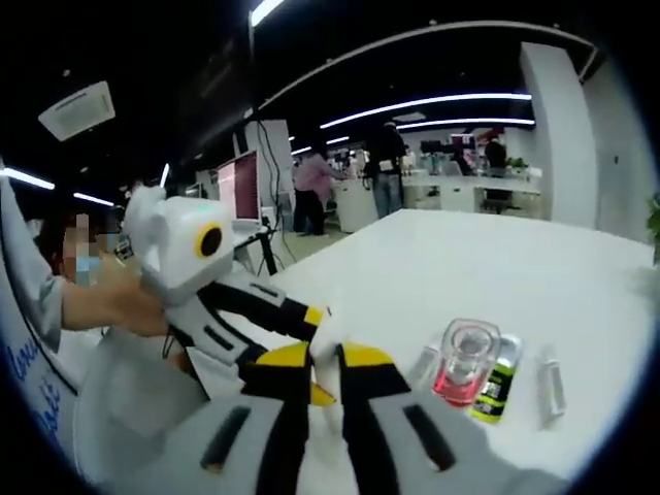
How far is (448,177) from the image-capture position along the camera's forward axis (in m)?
2.743

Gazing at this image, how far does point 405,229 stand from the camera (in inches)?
32.24

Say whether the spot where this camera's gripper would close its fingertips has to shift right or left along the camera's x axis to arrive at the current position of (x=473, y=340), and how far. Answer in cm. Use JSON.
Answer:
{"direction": "right", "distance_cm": 7.5}

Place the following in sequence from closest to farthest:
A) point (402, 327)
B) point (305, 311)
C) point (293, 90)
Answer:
point (305, 311) → point (402, 327) → point (293, 90)

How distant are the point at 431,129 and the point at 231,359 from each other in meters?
5.512

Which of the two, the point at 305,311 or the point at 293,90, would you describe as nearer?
the point at 305,311

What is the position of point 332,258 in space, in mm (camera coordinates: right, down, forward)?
(13, 37, 674)

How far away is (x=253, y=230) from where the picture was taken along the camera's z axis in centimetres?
62.0

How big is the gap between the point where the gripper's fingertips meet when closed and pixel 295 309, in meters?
0.061

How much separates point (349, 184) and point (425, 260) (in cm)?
255.7

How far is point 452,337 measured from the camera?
0.348 feet

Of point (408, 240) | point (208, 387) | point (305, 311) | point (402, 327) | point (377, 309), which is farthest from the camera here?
point (408, 240)

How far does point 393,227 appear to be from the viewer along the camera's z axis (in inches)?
34.20

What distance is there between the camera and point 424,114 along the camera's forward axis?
4.062 meters

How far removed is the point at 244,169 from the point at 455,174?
3.477 metres

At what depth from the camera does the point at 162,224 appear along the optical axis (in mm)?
111

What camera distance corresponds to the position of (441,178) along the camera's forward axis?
2708 millimetres

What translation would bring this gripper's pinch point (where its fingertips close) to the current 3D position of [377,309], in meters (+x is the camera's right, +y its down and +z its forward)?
(0.084, 0.067, 0.268)

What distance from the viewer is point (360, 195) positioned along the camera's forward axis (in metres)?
2.873

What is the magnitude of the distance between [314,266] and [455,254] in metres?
0.417

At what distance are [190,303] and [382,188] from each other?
2.454 metres

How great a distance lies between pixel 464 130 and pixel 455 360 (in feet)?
17.661

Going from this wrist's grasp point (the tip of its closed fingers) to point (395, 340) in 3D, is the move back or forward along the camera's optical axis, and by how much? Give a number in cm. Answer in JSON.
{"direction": "forward", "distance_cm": 18.3}

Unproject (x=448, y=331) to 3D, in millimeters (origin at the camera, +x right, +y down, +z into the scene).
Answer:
(74, 53, 112)

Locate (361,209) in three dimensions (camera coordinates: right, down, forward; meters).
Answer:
(0.458, -0.505, 2.940)

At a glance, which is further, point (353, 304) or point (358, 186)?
point (358, 186)

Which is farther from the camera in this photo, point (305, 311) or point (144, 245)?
point (305, 311)
